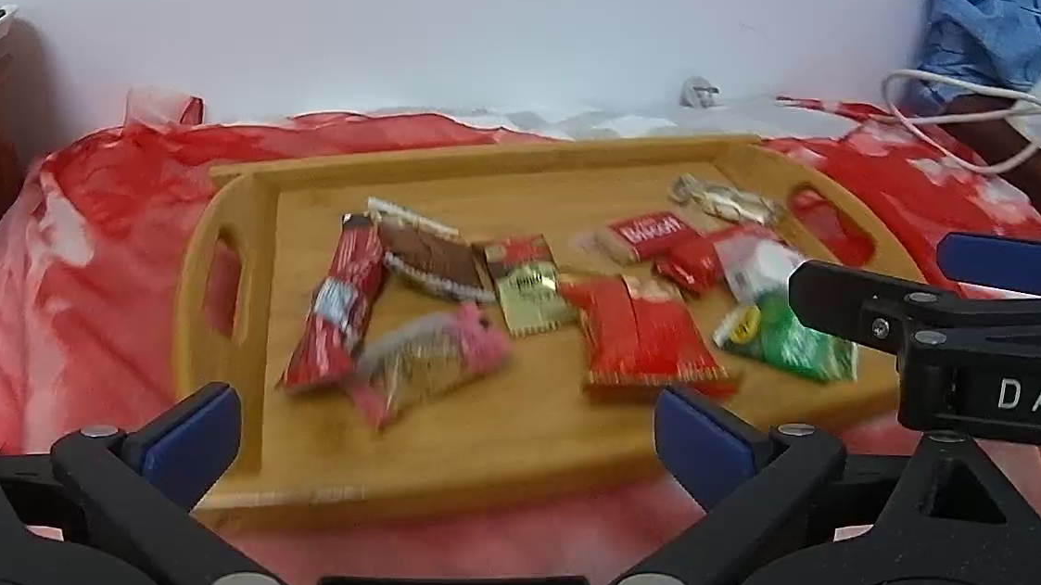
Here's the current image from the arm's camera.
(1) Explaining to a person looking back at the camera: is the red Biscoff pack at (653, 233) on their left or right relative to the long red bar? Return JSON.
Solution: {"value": "left"}
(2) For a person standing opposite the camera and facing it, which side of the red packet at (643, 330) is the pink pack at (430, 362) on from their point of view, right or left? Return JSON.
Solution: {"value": "right"}
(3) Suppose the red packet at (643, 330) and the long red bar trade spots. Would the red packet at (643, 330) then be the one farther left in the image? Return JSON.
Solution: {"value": "yes"}
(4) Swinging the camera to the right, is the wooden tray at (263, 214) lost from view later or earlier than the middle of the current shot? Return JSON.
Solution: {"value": "earlier"}
